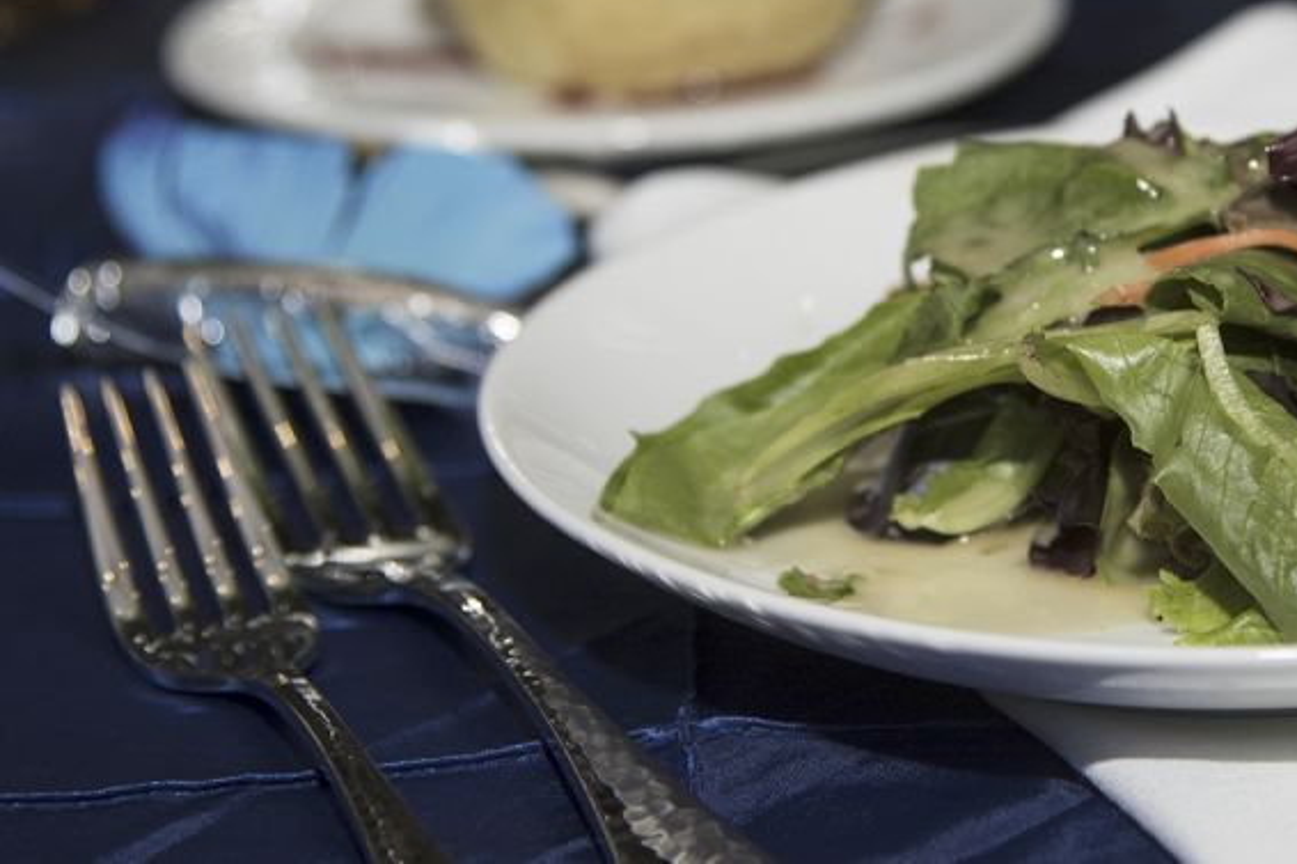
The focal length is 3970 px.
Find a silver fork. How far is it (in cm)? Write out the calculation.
Position in the image: (239, 619)
Edges: (65, 386), (404, 862)
Apparent size = sqrt((404 - 65)**2 + (862 - 386)**2) = 584 px
Physical size ~ 7.7 cm
Depth = focal length * physical size / apparent size = 3970 * 7.7 / 584 = 52.3 cm
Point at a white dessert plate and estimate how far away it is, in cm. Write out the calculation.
Position in the image: (434, 92)
Edges: (166, 72), (1059, 24)
Apparent size = sqrt((1059 - 166)**2 + (72 - 24)**2) = 894 px
Physical size ~ 18.1 cm
Depth = focal length * physical size / apparent size = 3970 * 18.1 / 894 = 80.4 cm
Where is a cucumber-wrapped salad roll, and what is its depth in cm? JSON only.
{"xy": [1243, 342], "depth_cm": 50.9}
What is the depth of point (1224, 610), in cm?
49.0
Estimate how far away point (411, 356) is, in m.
0.62
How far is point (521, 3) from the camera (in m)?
0.79
